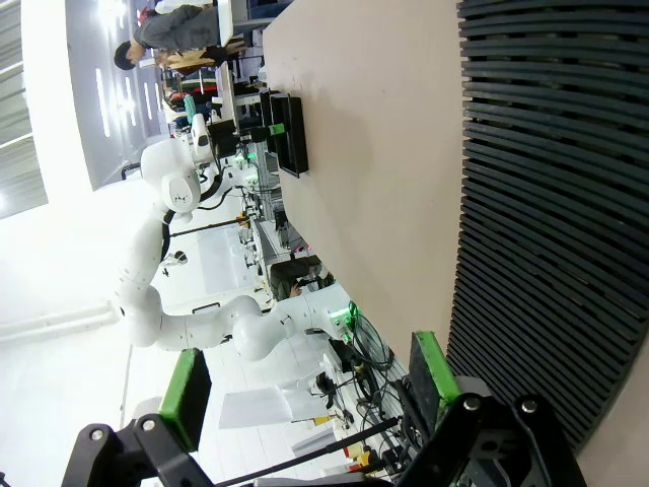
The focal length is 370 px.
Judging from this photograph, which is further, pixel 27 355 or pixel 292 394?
pixel 27 355

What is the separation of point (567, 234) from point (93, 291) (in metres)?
4.85

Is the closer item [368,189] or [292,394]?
[368,189]

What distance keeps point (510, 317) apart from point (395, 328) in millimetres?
286

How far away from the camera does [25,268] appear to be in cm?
347.9

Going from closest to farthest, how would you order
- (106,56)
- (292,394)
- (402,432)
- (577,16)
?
(577,16) < (402,432) < (292,394) < (106,56)

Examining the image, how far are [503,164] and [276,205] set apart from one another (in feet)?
8.51

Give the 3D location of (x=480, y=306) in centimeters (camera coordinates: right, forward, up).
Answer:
(13.5, 30.0, -4.8)

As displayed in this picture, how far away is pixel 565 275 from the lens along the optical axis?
0.20 meters

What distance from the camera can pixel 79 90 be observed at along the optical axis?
10.847 feet

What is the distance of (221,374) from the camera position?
3.54 metres

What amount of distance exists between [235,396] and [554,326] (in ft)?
4.77

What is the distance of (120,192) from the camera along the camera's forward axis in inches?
145.27

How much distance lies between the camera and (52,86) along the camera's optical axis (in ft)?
9.56

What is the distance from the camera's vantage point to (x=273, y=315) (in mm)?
1080

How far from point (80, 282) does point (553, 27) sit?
488.1 cm

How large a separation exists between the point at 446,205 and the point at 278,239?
303.4cm

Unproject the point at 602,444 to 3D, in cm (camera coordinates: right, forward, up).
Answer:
(20.2, 18.5, -14.0)

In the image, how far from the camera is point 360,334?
1.14 m

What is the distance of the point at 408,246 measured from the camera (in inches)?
17.69

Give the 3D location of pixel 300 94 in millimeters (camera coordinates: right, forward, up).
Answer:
(-54, 730, 334)

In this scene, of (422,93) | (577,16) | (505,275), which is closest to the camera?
(577,16)

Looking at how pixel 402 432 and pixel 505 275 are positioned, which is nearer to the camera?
pixel 505 275
